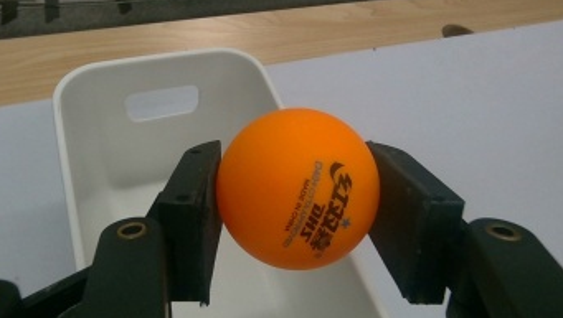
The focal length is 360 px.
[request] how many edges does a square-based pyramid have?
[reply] Eight edges
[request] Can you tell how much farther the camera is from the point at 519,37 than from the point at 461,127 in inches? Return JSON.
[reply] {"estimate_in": 4.1}
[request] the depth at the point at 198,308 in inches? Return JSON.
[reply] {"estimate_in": 8.1}
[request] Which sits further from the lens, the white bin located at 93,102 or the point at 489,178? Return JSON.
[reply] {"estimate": "point at 489,178"}
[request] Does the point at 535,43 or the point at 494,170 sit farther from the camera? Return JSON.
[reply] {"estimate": "point at 535,43"}
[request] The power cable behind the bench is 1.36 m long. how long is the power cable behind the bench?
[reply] The power cable is 1.36 m long.
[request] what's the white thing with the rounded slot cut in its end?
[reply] It's a plastic bin or tray with a handle cutout.
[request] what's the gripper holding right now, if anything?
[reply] An orange ping-pong ball
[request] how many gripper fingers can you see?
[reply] Two
